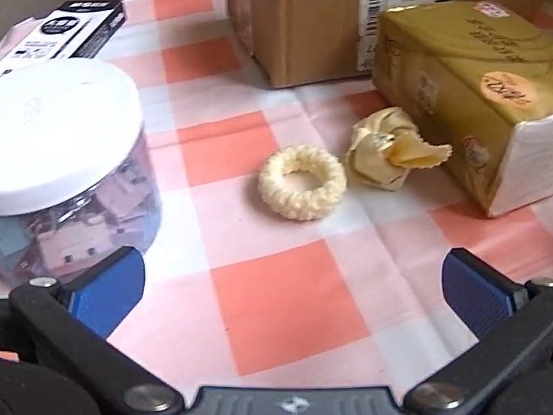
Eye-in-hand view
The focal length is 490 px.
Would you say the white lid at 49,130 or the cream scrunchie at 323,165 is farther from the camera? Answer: cream scrunchie
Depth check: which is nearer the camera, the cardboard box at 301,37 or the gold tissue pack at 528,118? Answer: gold tissue pack
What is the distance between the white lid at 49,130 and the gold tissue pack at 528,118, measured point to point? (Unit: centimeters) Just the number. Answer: 20.7
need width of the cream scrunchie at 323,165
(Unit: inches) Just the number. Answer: 1.7
